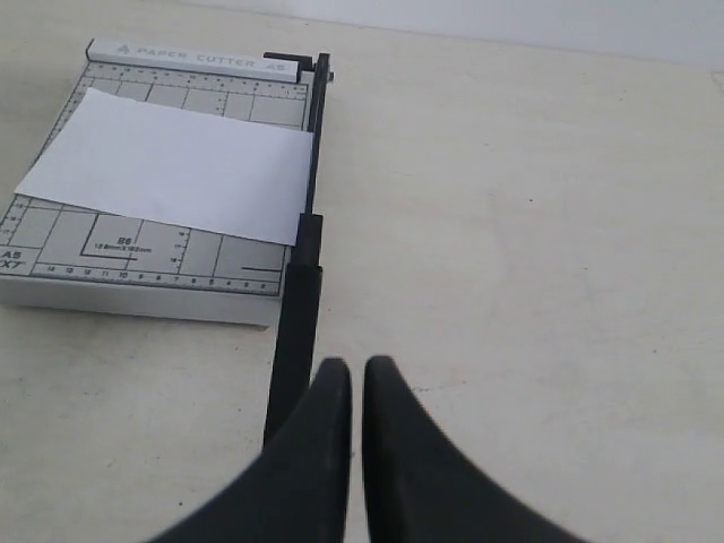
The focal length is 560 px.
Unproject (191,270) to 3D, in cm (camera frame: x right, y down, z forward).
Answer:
(-10.0, 1.4, 33.4)

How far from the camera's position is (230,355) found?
0.342 metres

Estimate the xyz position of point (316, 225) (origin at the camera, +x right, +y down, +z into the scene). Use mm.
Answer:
(-25, -12, 323)

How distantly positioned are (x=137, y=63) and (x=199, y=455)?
0.996 ft

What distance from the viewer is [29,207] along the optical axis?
351 mm

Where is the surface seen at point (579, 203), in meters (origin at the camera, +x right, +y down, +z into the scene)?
(0.178, -0.036, 0.453)

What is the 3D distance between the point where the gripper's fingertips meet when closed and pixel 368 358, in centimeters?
23.4

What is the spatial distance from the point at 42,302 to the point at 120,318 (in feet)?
0.147

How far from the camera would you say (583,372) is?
1.178 ft

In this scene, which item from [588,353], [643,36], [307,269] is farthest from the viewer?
[643,36]

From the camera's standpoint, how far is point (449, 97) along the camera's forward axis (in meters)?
0.521

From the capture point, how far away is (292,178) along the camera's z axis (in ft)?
1.266

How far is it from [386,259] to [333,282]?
4.4 cm

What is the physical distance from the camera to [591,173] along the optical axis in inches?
18.71

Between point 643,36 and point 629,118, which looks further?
point 643,36

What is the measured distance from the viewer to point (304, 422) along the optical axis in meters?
0.089

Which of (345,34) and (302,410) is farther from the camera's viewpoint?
(345,34)

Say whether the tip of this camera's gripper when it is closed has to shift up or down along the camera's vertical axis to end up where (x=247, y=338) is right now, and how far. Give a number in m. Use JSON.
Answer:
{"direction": "down", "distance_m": 0.026}

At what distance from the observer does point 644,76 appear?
1.879 feet

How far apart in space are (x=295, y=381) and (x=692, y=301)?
1.004ft

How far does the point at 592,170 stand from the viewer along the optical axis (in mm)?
478

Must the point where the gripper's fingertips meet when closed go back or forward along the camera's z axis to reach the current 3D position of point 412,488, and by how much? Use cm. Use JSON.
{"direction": "back", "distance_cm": 4.9}

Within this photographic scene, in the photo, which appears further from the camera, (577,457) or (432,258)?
(432,258)

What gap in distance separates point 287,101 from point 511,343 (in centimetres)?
24.7

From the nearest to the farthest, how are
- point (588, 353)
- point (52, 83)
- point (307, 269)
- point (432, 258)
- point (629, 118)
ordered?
point (307, 269) < point (588, 353) < point (432, 258) < point (52, 83) < point (629, 118)

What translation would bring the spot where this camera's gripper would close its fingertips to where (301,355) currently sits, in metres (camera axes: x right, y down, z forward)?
(-0.027, 0.019, 0.142)

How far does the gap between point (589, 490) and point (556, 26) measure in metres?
0.444
